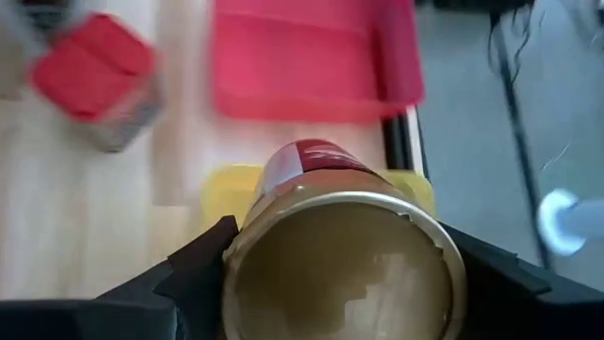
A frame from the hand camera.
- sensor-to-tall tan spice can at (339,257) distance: 81 mm
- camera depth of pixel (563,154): 1727 mm
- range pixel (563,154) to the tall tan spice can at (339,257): 2155 mm
